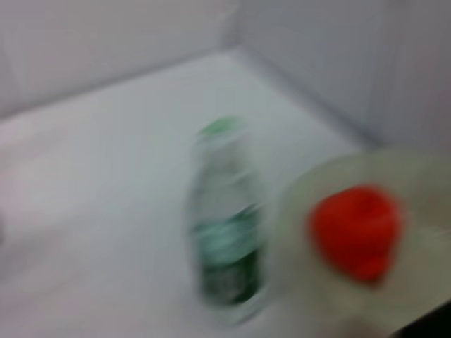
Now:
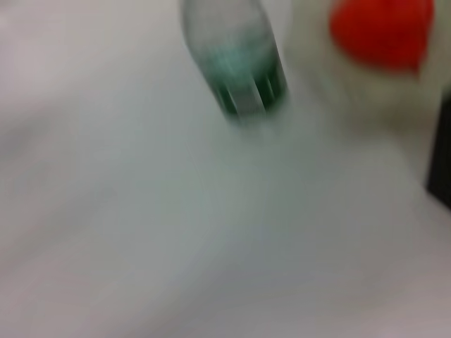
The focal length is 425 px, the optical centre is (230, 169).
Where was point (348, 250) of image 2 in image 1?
out of view
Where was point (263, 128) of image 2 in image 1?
[233, 312]
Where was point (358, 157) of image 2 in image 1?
out of view
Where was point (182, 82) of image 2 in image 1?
[167, 249]
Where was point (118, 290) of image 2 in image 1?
out of view
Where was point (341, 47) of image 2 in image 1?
[313, 252]
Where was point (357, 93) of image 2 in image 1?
[323, 297]
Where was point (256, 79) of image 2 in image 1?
[236, 269]
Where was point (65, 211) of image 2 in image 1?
out of view
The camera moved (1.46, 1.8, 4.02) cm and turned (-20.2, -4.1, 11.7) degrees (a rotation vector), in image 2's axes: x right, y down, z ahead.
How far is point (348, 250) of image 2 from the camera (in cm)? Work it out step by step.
In image 1: out of view, so can't triangulate
Depth ≈ 28.9 cm
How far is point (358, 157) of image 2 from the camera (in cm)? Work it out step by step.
In image 1: out of view, so can't triangulate
Depth ≈ 32.4 cm
